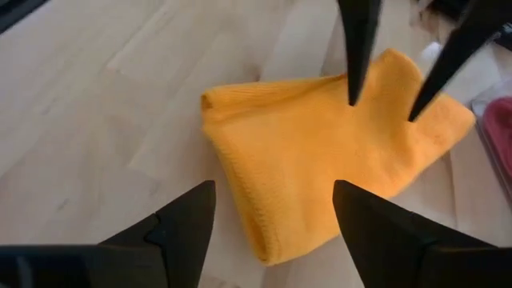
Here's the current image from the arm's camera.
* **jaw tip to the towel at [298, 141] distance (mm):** 54
